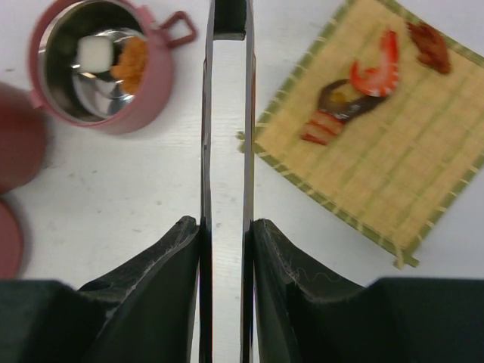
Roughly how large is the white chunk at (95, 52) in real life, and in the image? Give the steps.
True size ≈ 4.2 cm
Opposite edges: (95, 36), (95, 72)
Apparent size = 72 - 36 = 36 px
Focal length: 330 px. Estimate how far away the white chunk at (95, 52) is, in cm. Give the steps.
Depth = focal length × true size / apparent size = 330 × 4.2 / 36 = 38.5 cm
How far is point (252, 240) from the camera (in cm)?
13.2
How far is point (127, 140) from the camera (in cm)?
40.5
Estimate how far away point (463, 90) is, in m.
0.327
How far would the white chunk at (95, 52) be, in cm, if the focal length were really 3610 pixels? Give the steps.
Depth = focal length × true size / apparent size = 3610 × 4.2 / 36 = 421.2 cm
